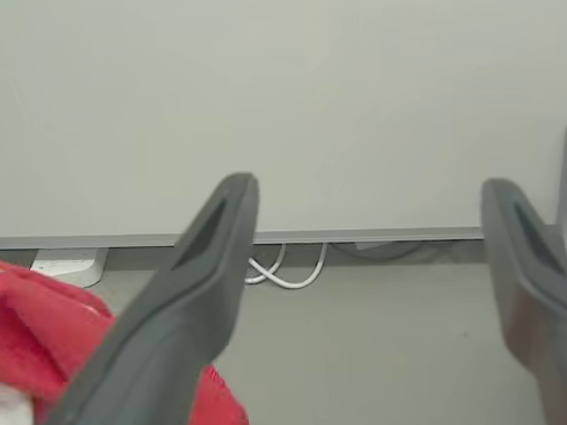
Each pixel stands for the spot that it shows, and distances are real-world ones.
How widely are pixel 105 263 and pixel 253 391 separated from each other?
36.6cm

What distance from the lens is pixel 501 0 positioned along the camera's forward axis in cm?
55.8

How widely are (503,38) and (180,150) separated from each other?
1.362ft

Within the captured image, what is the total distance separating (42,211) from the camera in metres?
0.842

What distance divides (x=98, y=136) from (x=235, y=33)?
0.770 feet

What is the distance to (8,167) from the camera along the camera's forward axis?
807 mm

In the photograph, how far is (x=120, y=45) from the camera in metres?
0.672

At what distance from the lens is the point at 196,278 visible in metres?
0.079

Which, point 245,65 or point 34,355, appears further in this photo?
point 245,65

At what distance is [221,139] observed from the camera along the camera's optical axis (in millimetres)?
721

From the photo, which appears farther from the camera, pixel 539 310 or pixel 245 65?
pixel 245 65

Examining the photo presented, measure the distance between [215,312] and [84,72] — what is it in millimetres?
682

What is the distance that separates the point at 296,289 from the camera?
0.811 metres

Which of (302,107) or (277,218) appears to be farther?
(277,218)

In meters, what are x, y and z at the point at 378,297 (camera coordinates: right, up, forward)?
(0.127, -0.115, 0.768)

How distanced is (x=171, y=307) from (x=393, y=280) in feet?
2.417

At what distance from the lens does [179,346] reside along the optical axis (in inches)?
2.96

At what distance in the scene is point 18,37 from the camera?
0.692 meters

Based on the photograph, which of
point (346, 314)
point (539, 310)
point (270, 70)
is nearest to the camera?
point (539, 310)

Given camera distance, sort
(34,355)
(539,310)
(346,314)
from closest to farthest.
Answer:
(539,310), (34,355), (346,314)

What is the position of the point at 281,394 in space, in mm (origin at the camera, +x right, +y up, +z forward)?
(0, -206, 674)

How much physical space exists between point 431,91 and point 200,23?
0.270 meters

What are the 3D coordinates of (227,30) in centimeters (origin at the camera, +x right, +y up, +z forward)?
(-6.3, 20.3, 63.6)
